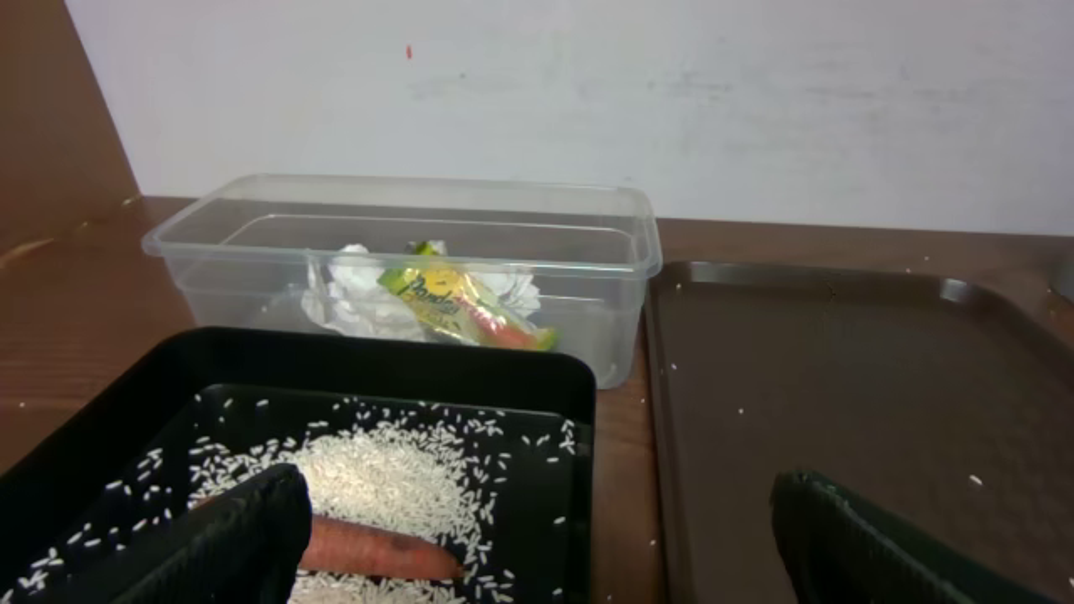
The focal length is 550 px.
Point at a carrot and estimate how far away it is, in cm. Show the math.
Pixel: (353, 547)
Edges: (379, 574), (388, 532)
Span in the image = sqrt((388 - 379)^2 + (574 - 532)^2) = 43 px
Actual span ≈ 1.8 cm
Depth = focal length * actual span / span in the image = 550 * 1.8 / 43 = 23.0 cm
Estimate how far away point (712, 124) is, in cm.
56.0
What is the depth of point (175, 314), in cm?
44.2
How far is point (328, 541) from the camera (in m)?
0.247
